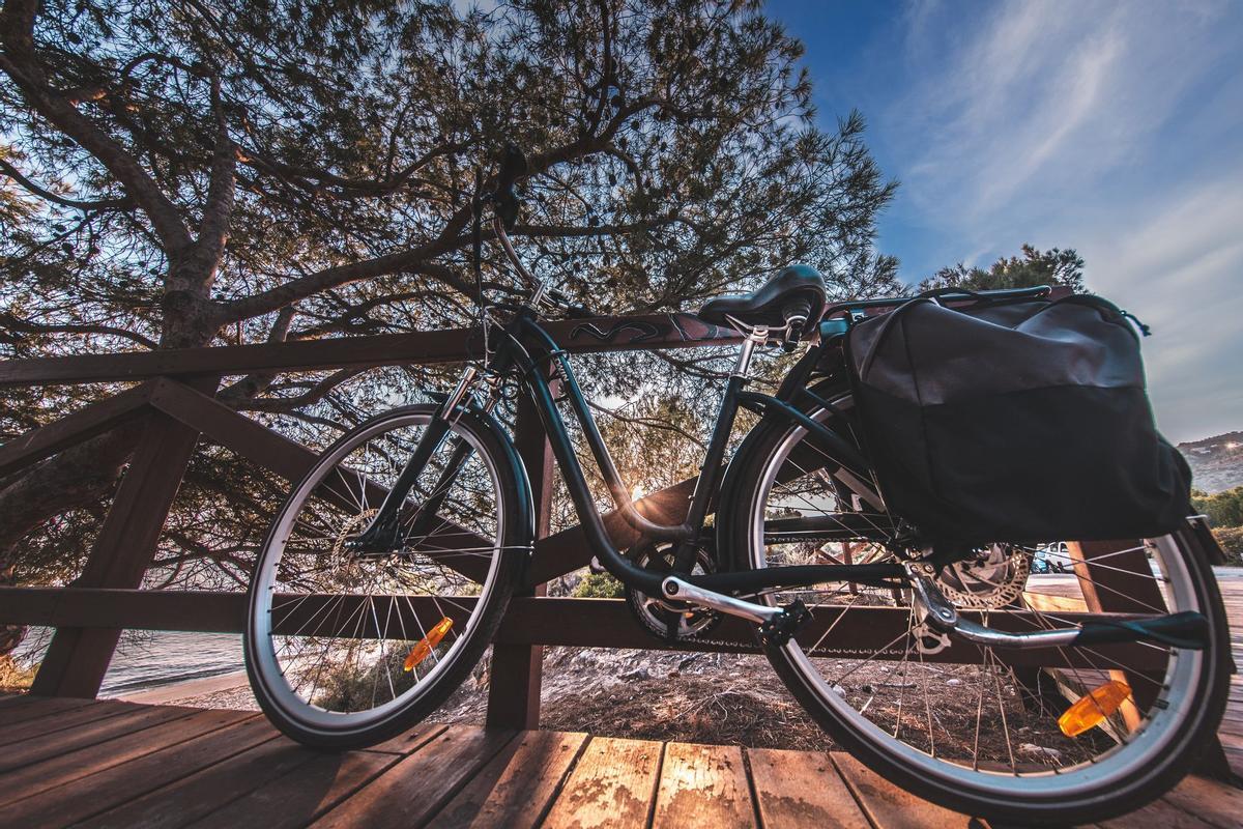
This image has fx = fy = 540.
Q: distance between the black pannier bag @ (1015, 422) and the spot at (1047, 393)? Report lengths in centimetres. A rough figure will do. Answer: 4
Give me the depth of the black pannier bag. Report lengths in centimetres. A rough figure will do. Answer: 57
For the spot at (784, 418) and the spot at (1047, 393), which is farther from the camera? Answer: spot at (784, 418)
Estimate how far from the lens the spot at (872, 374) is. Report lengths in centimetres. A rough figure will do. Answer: 64
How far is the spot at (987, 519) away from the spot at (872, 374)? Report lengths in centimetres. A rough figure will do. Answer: 19
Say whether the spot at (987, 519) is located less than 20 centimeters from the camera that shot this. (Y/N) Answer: N
